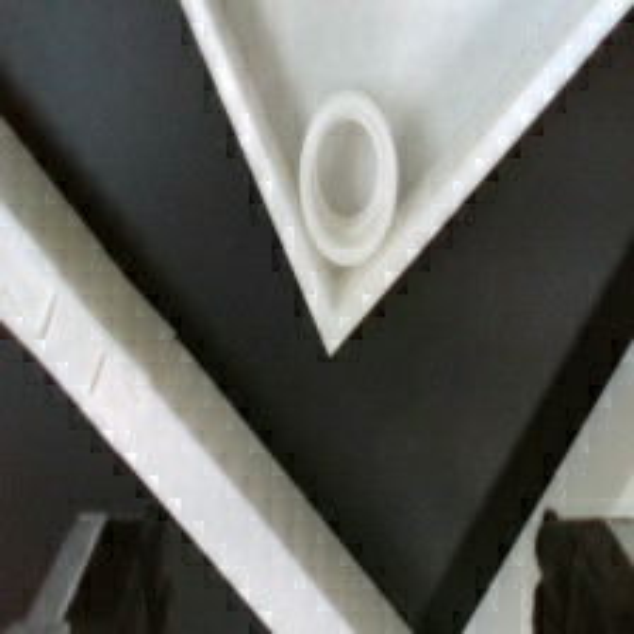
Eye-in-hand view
The z-distance from the camera to the white strip at (171, 397) is 170 mm.
Seen from the camera, the round socket at (349, 176) lies at a depth of 175 mm.
From the camera's viewpoint, the farther of the point at (46, 542) and the tray at (454, 86) is the point at (46, 542).
The z-distance from the camera to the point at (21, 425) is 198 mm.
The distance of the point at (46, 542) from the white strip at (171, 397) is about 89 mm.
Measured from the camera, the point at (428, 581) is 207 mm away.
In the real scene, the tray at (454, 86) and the round socket at (349, 176) are separated by 44 mm, point to point.
